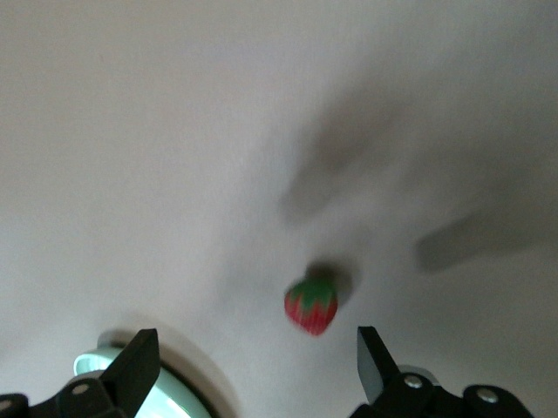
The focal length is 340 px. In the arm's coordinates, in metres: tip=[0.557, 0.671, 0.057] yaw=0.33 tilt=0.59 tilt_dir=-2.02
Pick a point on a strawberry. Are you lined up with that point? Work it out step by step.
Strawberry: at (310, 300)
Where the gripper would land: (286, 289)
Offset right in the image ≈ 0.016 m
Offset up in the image ≈ 0.002 m
Image right, in the arm's axes = (cos(yaw), sin(yaw)) = (cos(0.33), sin(0.33)) = (0.946, 0.324)
Image up, in the arm's axes = (-sin(yaw), cos(yaw)) = (-0.324, 0.946)
Move = offset right * image right + offset up * image up = 0.016 * (0.946, 0.324) + 0.002 * (-0.324, 0.946) = (0.014, 0.007) m
Goal = tip + move = (0.557, 0.671) + (0.014, 0.007) = (0.571, 0.678) m
Distance to move = sqrt(0.014^2 + 0.007^2) = 0.016 m
Lined up (within 0.02 m)? 0.016 < 0.02, so yes
